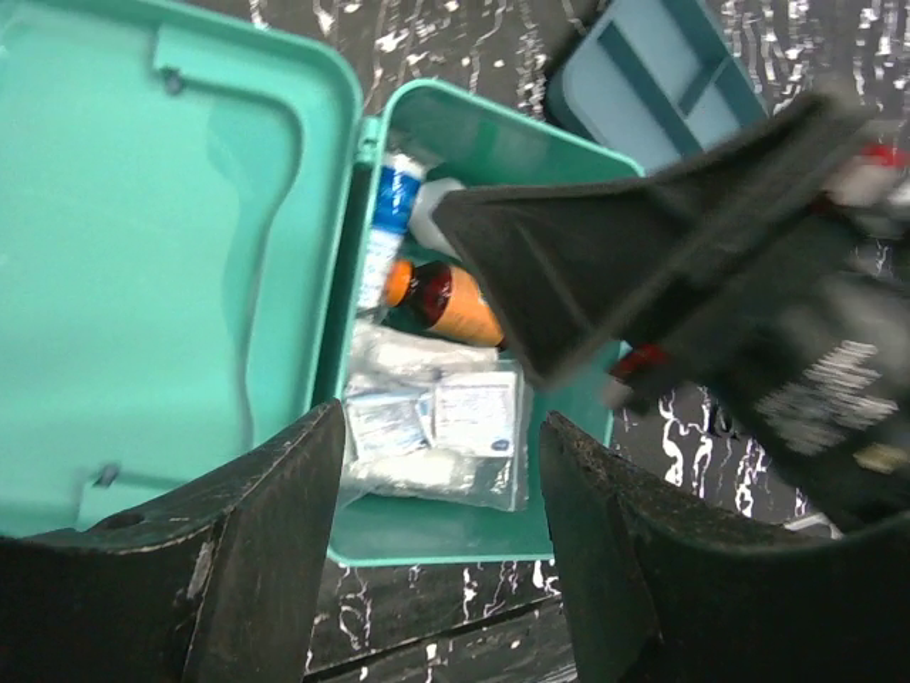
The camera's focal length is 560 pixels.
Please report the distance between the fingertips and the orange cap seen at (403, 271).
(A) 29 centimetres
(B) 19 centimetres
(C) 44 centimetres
B
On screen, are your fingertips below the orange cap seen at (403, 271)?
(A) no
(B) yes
B
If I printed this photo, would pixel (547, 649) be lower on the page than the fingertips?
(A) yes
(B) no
A
